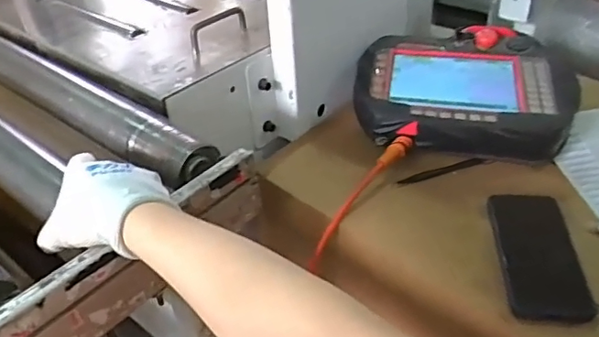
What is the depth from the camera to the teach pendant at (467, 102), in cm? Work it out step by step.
Opposite edges: (355, 76), (581, 102)
True size parallel to the image plane ≈ 30.8 cm
Size in the image = √((581 - 355)² + (102 - 76)²) = 227 px
Focal length ≈ 550 px
Depth = focal length · true size / size in the image = 550 · 30.8 / 227 = 74.6 cm
